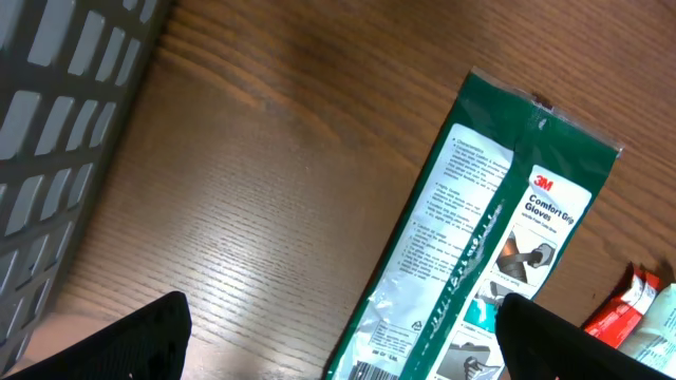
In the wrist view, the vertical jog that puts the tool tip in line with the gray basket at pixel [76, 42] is seven centimetres up.
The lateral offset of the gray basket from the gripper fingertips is ten centimetres left.
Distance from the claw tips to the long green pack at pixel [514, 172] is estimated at twenty-one centimetres.
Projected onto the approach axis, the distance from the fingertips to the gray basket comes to eight centimetres.
